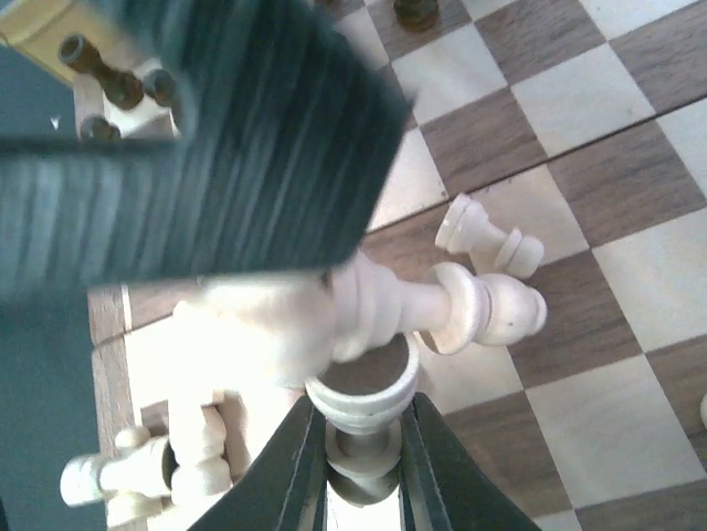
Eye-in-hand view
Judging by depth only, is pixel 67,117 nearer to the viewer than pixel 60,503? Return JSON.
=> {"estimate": false}
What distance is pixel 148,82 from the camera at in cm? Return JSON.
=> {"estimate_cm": 15.3}
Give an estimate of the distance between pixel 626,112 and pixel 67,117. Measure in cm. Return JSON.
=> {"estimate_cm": 25.4}
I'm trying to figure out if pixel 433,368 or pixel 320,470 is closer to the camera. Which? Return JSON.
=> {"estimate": "pixel 320,470"}
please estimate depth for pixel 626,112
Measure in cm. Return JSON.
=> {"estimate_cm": 12.3}
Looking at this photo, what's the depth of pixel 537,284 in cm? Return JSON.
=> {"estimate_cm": 12.0}
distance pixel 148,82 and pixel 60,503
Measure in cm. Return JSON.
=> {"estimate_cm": 17.6}
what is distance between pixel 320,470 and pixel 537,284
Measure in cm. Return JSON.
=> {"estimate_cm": 7.9}
